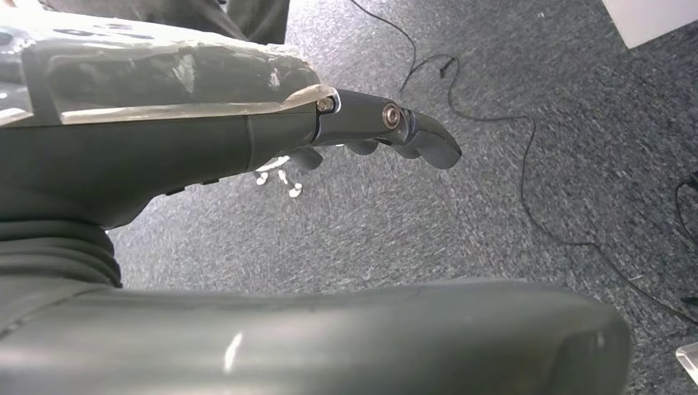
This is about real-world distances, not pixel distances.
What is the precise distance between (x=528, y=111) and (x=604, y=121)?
12.7 centimetres

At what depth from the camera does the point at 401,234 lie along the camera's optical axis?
742mm

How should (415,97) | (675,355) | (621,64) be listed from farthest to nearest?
1. (415,97)
2. (621,64)
3. (675,355)

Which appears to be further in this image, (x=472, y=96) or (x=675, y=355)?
(x=472, y=96)

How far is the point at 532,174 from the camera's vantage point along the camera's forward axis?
25.05 inches

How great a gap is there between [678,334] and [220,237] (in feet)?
3.34

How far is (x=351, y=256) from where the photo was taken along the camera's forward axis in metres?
0.79

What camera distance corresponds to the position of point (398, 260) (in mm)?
721

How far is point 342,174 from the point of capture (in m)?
0.89

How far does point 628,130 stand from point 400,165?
0.41 meters

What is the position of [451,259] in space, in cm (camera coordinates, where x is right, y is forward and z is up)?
(19.1, 66.4, -12.2)

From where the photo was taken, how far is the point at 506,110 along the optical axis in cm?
71.2

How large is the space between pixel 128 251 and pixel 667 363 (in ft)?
4.98

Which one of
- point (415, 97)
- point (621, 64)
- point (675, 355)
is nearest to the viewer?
point (675, 355)

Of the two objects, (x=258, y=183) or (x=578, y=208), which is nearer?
(x=578, y=208)

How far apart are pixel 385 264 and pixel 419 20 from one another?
0.66 m

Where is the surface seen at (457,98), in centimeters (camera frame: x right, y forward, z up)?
(24.0, 78.9, 21.5)

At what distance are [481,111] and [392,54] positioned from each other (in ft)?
1.11

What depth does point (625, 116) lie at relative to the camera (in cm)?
58.8

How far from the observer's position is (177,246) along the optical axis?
1166mm

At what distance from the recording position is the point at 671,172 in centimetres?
52.6

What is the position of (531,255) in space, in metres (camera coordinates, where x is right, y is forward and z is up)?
(0.304, 0.590, -0.102)

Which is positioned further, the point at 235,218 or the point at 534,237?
the point at 235,218
